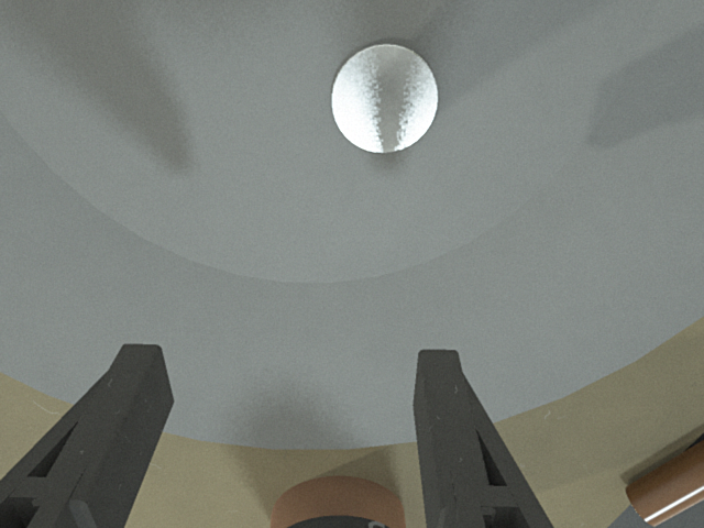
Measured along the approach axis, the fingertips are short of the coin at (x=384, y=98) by 5 cm.
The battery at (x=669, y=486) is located 16 cm from the end effector's fingertips.
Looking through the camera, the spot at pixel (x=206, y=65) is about 11 cm away.
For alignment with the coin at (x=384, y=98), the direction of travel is right.
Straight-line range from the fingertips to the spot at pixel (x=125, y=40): 8 cm.
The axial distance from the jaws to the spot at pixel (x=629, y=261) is 4 cm.
